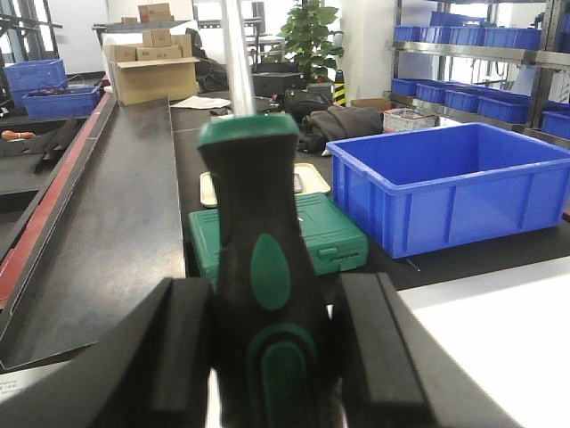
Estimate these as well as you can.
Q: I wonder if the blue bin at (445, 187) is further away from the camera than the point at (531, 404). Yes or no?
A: Yes.
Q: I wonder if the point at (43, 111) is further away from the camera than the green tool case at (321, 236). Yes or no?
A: Yes.
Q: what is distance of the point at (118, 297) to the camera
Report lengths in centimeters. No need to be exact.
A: 81 cm.
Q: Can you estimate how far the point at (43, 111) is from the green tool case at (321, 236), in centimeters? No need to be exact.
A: 248 cm.
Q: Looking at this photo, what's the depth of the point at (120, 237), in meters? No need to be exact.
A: 1.02 m.
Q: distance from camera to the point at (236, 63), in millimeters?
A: 256 mm.
